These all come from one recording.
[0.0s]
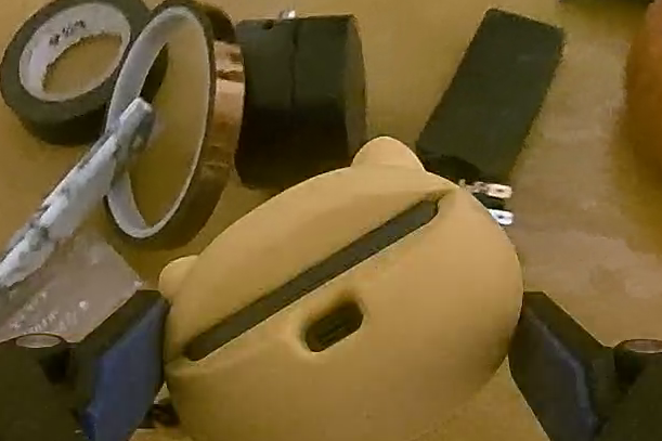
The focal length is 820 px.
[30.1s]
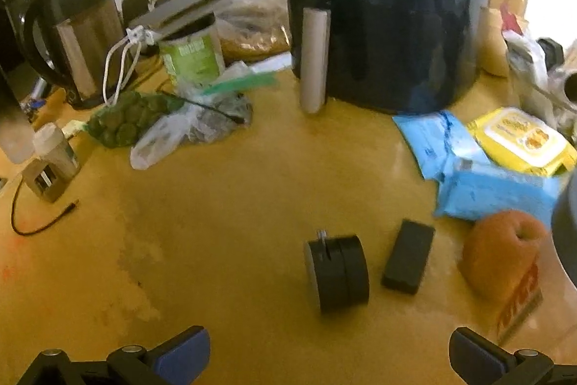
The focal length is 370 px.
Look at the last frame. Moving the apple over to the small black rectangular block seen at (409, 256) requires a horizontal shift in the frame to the left.
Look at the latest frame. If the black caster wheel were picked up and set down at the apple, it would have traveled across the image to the right.
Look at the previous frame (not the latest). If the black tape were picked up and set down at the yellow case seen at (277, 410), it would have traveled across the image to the right.
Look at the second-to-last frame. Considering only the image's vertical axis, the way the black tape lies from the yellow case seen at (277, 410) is up.
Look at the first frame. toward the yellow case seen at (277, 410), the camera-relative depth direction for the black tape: closer
